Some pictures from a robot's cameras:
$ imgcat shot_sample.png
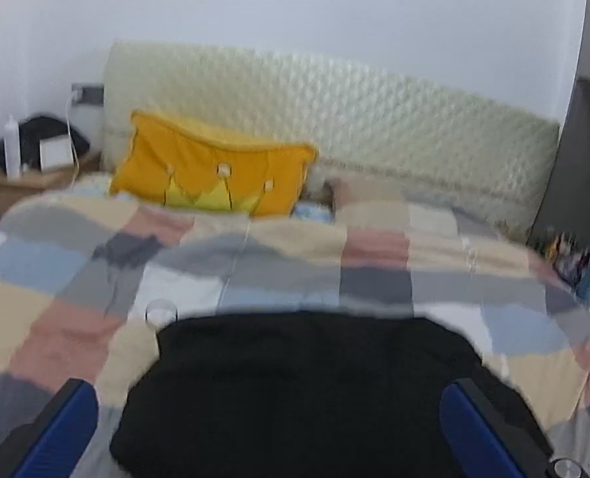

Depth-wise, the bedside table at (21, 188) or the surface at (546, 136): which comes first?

bedside table at (21, 188)

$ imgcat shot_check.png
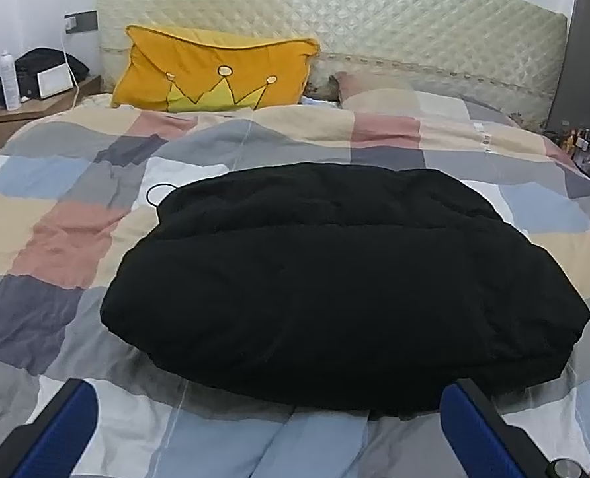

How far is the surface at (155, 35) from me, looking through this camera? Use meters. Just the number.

1.16

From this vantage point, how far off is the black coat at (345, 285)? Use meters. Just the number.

0.37

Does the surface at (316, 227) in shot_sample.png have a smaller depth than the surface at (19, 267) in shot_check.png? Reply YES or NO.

NO

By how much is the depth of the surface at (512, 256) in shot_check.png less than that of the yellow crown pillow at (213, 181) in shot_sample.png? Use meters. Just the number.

0.80

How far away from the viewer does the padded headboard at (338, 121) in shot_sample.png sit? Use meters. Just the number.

1.36

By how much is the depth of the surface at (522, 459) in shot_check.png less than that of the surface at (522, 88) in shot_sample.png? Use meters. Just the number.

1.29

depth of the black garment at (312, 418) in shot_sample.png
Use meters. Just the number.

0.39

